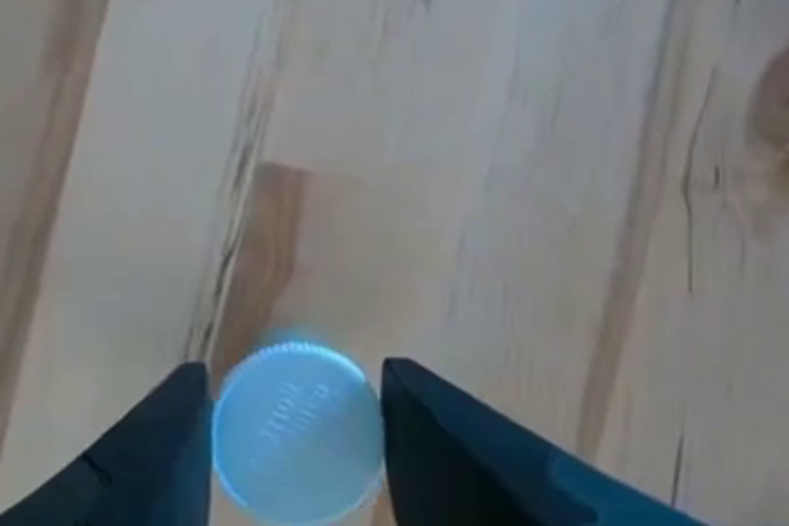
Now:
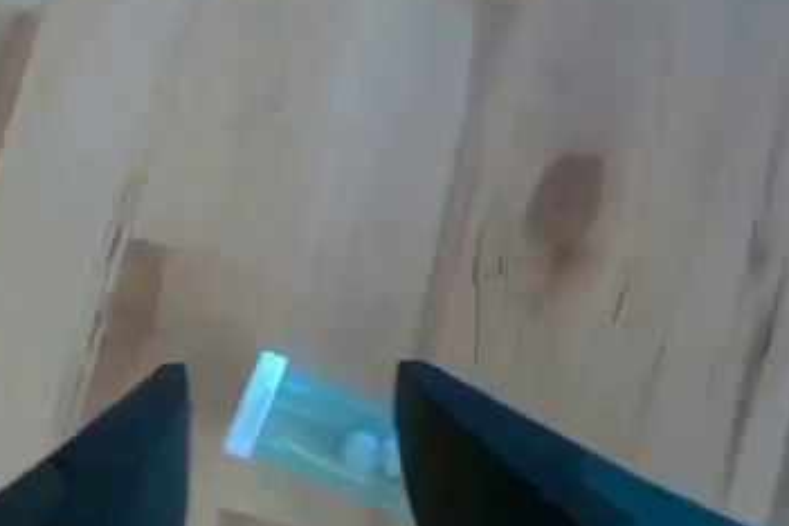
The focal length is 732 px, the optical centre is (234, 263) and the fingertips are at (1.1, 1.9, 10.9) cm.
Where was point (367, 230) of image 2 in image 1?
[549, 139]
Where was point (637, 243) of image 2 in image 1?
out of view
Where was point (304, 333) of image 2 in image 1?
[476, 267]
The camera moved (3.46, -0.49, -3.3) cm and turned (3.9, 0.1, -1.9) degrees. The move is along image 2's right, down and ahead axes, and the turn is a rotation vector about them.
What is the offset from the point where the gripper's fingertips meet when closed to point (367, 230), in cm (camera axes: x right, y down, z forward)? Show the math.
In image 1: (549, 139)
Lens distortion: small
With the camera's turn undone = (549, 139) rotated by (-3.9, -0.1, 1.9) degrees = (548, 200)
Shift in x = 548 - 367 = 181 px
Pixels from centre = 548 - 234 = 314 px
Depth = (focal length · move right - pixels from centre · move ahead) / shift = (732 · 3.46 - 314 · (-3.3)) / 181 = (2532.72 - (-1036.2)) / 181 = 3568.92 / 181 = 19.7 cm
Right of the camera = (x - centre x) · depth / focal length = (367 - 234) · 19.7 / 732 = 3.6 cm
Down from the camera = (y - centre y) · depth / focal length = (230 - 263) · 19.7 / 732 = -0.9 cm
From the fingertips = (right, down, depth) - fingertips = (3.6, -0.9, 19.7) - (1.1, 1.9, 10.9) = (2.5, -2.8, 8.8) cm
Is that point where the fingertips would close? no
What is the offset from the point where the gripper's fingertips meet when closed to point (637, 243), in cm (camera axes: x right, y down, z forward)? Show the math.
In image 1: out of view, so can't triangulate
Depth by eye ≈ 18.6 cm
Right of the camera = (x - centre x) · depth / focal length = (637 - 234) · 18.6 / 732 = 10.2 cm
Down from the camera = (y - centre y) · depth / focal length = (243 - 263) · 18.6 / 732 = -0.5 cm
From the fingertips = (right, down, depth) - fingertips = (10.2, -0.5, 18.6) - (1.1, 1.9, 10.9) = (9.1, -2.4, 7.7) cm
Is that point where the fingertips would close? no
